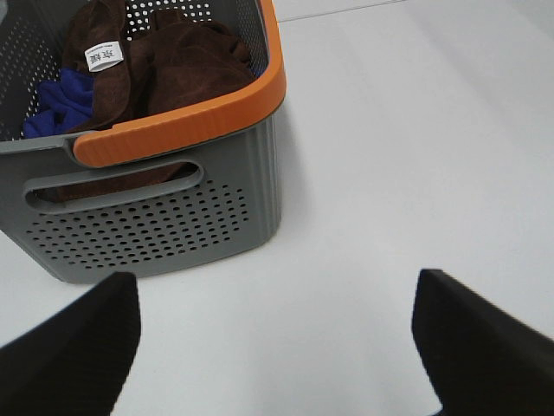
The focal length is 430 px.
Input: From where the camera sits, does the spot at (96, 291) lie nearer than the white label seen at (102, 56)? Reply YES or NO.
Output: YES
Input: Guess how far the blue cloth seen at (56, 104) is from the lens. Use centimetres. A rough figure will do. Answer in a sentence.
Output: The blue cloth seen at (56, 104) has a depth from the camera of 46 centimeters.
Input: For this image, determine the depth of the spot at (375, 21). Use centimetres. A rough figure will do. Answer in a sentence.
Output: From the look of it, the spot at (375, 21) is 69 centimeters from the camera.
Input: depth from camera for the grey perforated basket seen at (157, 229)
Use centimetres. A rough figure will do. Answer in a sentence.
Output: The estimated depth of the grey perforated basket seen at (157, 229) from the camera is 35 centimeters.
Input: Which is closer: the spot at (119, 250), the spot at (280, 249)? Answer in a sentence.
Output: Of the spot at (119, 250) and the spot at (280, 249), the shallower in depth is the spot at (119, 250).
